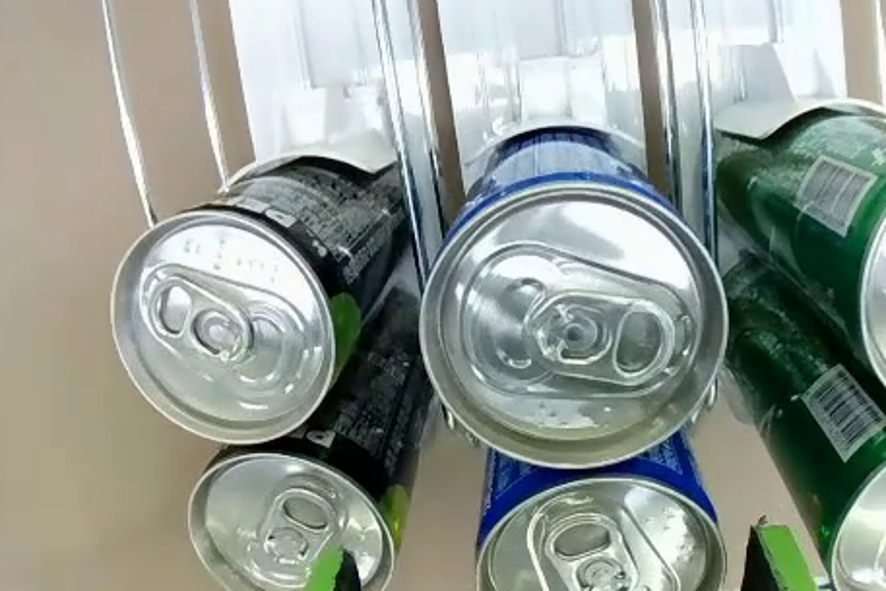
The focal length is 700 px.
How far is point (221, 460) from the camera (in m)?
0.15
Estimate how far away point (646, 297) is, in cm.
11.2
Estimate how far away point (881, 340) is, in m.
0.11
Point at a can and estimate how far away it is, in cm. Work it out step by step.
Location: (574, 320)
Opposite edges: (503, 452), (648, 183)
Apparent size = sqrt((648 - 503)**2 + (452 - 183)**2) = 306 px
Physical size ~ 5.2 cm
Distance from the camera = focal length * physical size / apparent size = 700 * 5.2 / 306 = 11.9 cm
